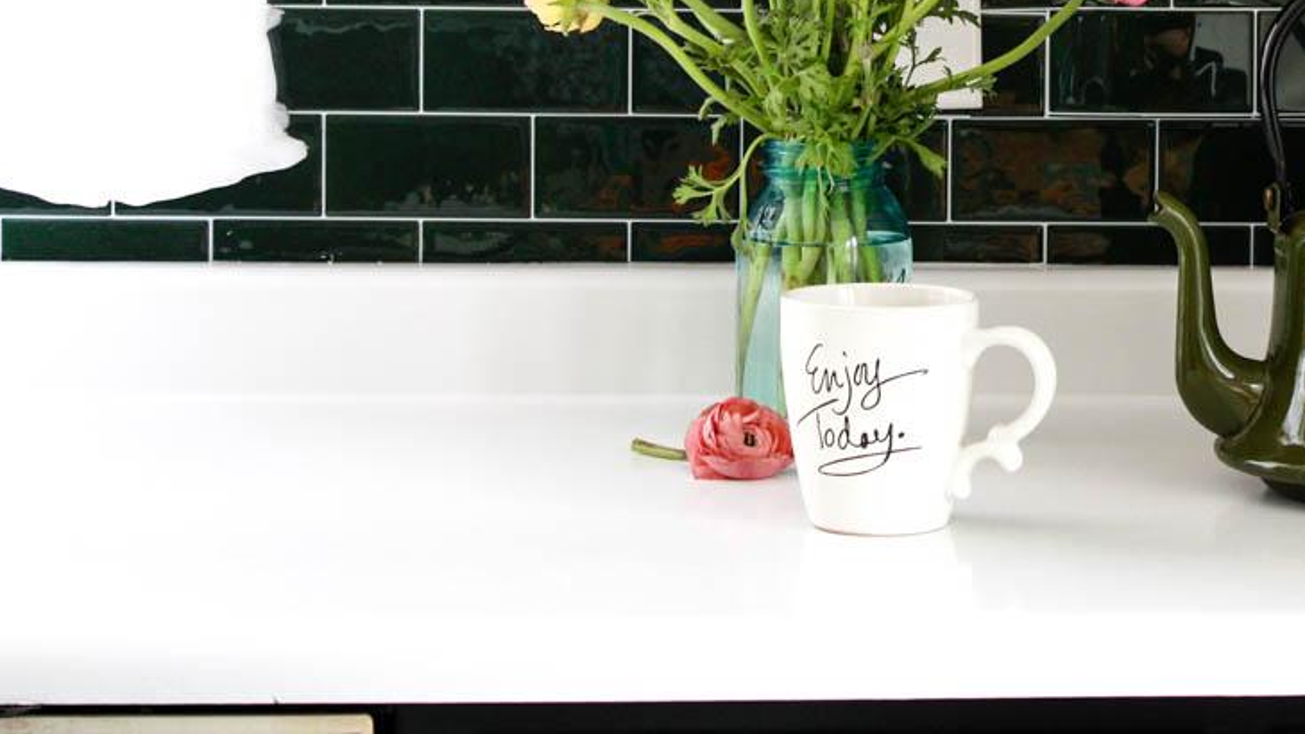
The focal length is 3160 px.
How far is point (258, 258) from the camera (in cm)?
184.7
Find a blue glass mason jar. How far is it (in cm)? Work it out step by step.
Position in the image: (808, 247)
Edge pixels: (738, 389), (869, 144)
Size in the image = √((869 − 738)² + (389 − 144)²) = 278 px
Actual size ≈ 14.4 cm
Depth = focal length × actual size ÷ size in the image = 3160 × 14.4 ÷ 278 = 163.7 cm
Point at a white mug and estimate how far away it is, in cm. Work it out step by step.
Position in the image: (892, 401)
Edge pixels: (876, 532), (910, 283)
Size in the image = √((910 − 876)² + (532 − 283)²) = 251 px
Actual size ≈ 11.9 cm
Depth = focal length × actual size ÷ size in the image = 3160 × 11.9 ÷ 251 = 149.8 cm
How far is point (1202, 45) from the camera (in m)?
1.851
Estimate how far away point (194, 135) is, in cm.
182.1
